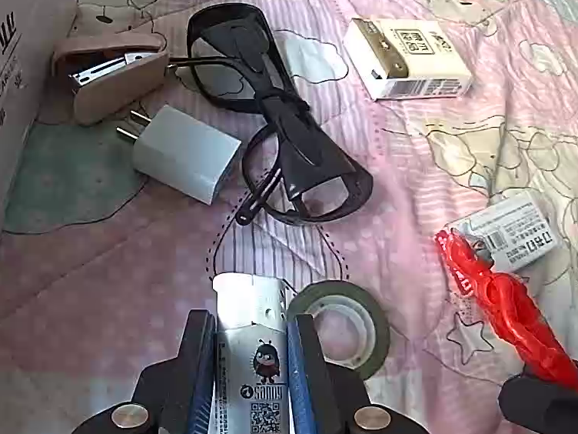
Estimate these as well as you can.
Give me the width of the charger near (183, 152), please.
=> I'd estimate 0.044 m.
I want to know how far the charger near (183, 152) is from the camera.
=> The charger near (183, 152) sits about 0.209 m away.
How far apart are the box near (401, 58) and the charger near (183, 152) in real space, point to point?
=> roughly 0.151 m
